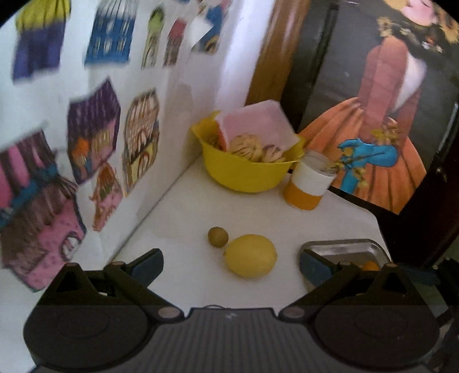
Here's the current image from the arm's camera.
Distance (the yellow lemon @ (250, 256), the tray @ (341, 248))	0.197 m
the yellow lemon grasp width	0.065 m
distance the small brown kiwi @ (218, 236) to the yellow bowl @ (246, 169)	0.117 m
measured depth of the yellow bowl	0.332 m
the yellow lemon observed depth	0.236 m
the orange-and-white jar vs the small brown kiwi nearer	the small brown kiwi
